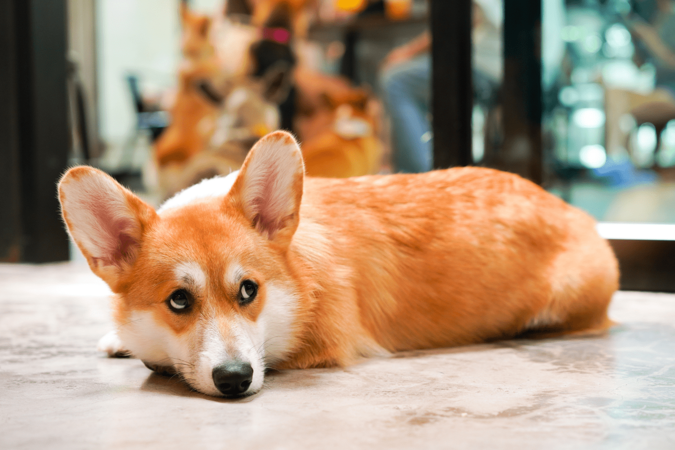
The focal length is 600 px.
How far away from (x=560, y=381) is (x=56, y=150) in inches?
143

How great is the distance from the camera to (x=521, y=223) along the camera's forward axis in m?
2.04

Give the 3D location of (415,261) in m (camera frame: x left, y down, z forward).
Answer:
(-0.25, 0.11, 1.90)

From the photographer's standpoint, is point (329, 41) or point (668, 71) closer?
point (668, 71)

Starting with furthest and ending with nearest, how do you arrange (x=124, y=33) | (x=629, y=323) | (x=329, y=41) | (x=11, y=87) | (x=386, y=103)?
(x=124, y=33) → (x=329, y=41) → (x=386, y=103) → (x=11, y=87) → (x=629, y=323)

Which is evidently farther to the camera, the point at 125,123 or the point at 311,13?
the point at 125,123

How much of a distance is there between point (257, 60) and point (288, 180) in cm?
317

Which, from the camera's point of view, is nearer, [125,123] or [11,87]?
[11,87]

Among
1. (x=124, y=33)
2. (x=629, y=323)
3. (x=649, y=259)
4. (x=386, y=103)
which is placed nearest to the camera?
(x=629, y=323)

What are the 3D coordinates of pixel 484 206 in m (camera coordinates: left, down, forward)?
(-0.50, -0.06, 2.06)

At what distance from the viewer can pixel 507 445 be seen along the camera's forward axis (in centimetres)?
111

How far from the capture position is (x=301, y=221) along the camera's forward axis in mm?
1819

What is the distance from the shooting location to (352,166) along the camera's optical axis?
453cm

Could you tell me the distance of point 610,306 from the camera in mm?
2572

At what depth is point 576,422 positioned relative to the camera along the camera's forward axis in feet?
4.07

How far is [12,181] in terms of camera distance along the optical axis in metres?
3.92

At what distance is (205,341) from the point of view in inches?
55.1

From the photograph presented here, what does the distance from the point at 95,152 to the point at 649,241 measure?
6.79 metres

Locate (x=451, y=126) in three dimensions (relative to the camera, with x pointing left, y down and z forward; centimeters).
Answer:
(-62, -54, 328)

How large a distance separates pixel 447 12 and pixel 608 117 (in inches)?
46.1

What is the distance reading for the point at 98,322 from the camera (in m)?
2.37

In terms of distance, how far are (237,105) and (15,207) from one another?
1673mm

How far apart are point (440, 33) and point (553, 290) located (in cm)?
182
